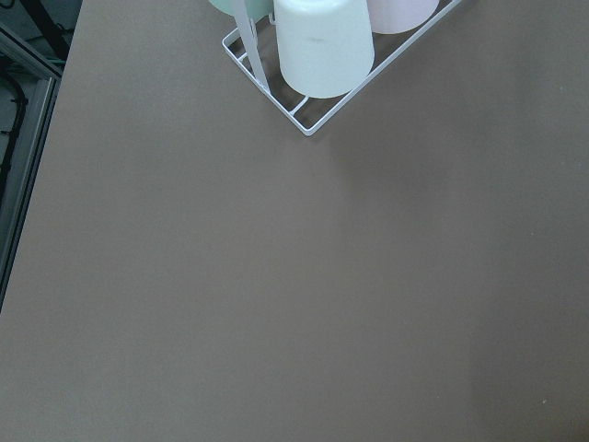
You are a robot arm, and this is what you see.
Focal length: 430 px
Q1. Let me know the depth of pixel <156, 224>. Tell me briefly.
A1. Pixel <156, 224> is at a depth of 16.5 in.

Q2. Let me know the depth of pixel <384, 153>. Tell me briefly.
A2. Pixel <384, 153> is at a depth of 16.2 in.

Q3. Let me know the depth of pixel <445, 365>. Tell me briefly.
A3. Pixel <445, 365> is at a depth of 14.9 in.

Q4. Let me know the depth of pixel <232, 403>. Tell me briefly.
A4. Pixel <232, 403> is at a depth of 15.3 in.

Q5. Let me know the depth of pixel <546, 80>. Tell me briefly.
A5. Pixel <546, 80> is at a depth of 16.2 in.

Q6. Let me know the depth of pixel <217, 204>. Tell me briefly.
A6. Pixel <217, 204> is at a depth of 16.5 in.

